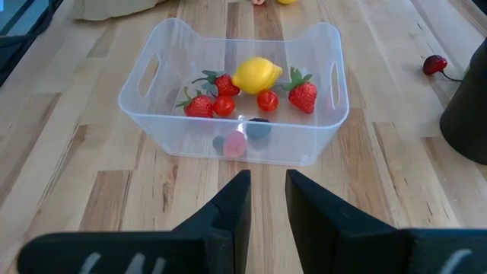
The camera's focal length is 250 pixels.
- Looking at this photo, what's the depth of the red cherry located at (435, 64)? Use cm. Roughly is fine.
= 32
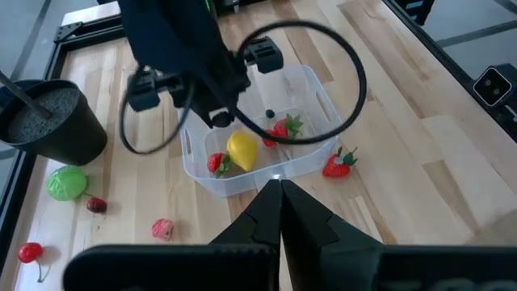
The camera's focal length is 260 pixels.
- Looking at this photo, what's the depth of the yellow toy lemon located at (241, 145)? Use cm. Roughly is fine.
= 36
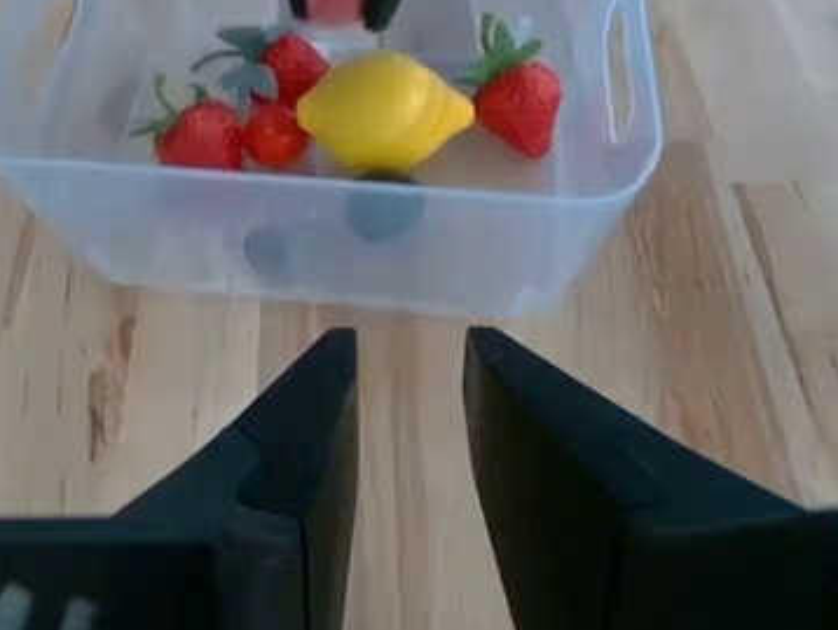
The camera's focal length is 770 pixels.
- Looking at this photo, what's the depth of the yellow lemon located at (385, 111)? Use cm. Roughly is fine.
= 27
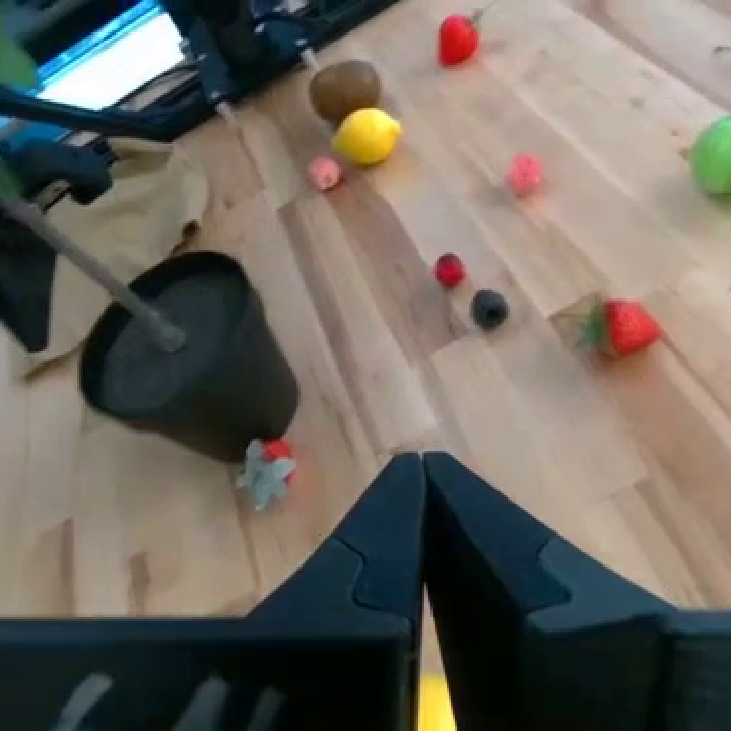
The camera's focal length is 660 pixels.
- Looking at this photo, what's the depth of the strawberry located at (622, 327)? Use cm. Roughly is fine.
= 35
